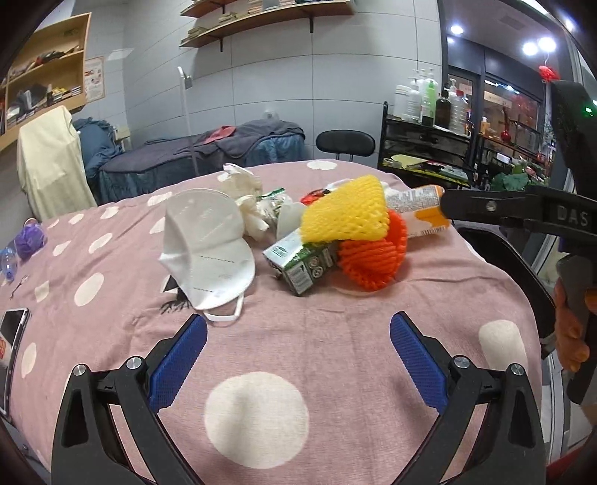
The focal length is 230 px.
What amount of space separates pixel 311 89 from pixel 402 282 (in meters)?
1.33

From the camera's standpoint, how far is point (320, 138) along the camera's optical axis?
1.11 metres

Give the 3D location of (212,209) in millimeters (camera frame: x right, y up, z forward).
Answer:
(-84, 39, 206)

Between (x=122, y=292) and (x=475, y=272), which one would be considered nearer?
(x=475, y=272)

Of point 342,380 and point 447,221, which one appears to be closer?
point 342,380

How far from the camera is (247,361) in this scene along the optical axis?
150mm

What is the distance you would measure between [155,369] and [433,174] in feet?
2.55

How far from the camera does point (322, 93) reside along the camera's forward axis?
43.46 inches

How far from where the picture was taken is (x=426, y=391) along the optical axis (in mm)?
66

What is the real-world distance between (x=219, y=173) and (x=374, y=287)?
44.9 centimetres

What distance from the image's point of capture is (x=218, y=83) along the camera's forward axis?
1.27m

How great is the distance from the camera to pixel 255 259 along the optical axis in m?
0.27

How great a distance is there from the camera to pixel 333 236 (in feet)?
0.65

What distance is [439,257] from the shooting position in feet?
0.76

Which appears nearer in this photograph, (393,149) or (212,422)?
(212,422)

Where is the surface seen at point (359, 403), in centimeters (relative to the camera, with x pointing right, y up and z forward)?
(3.7, -9.6, 11.7)

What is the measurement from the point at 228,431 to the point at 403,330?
0.12 metres

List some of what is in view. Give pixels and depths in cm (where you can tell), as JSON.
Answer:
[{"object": "crumpled tissue", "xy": [246, 198], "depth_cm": 25.6}, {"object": "yellow foam net", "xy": [347, 213]}, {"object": "green carton", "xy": [302, 261], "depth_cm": 21.5}, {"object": "white mask", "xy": [209, 254], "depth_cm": 20.3}, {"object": "pink spotted cover", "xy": [336, 358], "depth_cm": 14.8}, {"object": "orange foam net", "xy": [373, 257]}]
